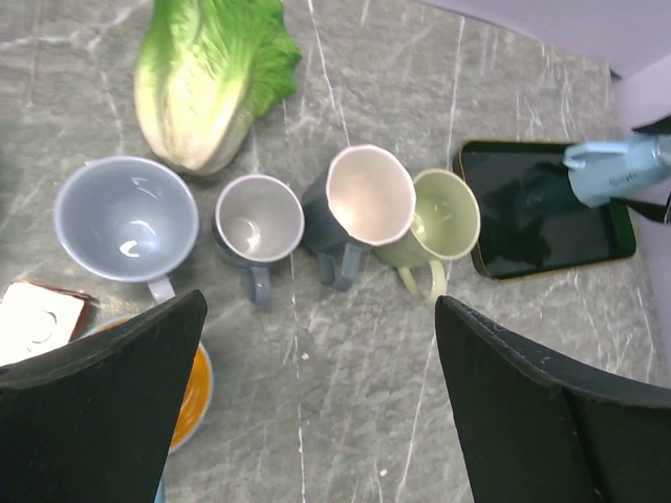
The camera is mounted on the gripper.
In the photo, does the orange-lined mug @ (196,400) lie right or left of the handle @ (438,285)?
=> left
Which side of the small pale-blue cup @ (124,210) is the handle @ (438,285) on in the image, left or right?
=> right
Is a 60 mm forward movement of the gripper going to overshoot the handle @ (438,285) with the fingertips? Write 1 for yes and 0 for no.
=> 0
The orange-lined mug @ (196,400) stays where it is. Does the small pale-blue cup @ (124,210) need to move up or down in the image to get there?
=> down
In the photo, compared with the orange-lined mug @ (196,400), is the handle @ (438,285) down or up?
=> up
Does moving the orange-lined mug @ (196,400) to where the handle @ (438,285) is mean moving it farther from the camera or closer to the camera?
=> farther
